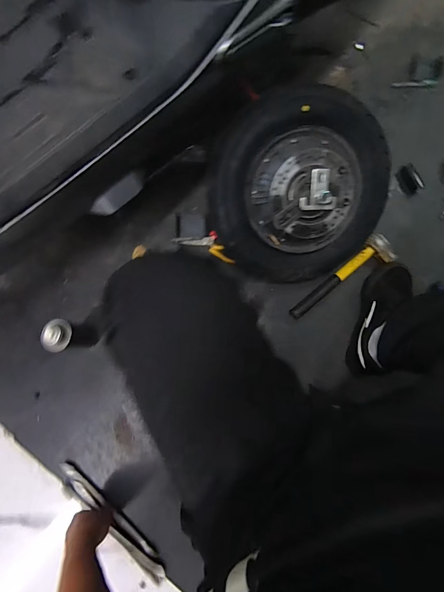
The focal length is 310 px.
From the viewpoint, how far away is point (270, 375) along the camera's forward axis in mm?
367

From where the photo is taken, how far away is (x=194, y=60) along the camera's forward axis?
0.466 m

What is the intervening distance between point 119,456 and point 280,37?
1214mm

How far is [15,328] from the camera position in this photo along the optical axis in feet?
2.389

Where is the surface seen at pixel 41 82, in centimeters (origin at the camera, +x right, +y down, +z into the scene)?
(-26.6, -31.3, 46.1)

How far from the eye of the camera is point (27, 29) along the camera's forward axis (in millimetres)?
478

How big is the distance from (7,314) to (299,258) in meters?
0.689

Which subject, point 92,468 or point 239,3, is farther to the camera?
point 92,468

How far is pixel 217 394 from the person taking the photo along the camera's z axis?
35.1cm

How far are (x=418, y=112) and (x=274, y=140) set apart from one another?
517 mm

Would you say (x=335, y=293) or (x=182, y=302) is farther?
(x=335, y=293)

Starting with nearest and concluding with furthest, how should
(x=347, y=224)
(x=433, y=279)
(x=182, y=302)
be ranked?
(x=182, y=302) → (x=347, y=224) → (x=433, y=279)

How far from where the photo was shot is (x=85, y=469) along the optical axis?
0.710 m

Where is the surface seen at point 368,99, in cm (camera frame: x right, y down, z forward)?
(42.1, -56.4, 89.9)

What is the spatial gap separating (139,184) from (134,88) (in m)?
0.162

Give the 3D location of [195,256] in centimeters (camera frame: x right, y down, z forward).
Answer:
(-2.9, -4.2, 34.1)

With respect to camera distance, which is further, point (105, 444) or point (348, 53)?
point (348, 53)

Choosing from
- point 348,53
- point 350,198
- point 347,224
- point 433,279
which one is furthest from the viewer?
point 348,53

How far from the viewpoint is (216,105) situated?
615mm

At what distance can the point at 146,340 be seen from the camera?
33.1cm

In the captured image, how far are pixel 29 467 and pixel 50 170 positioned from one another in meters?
0.657

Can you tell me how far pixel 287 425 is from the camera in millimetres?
355

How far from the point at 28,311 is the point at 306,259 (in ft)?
2.161
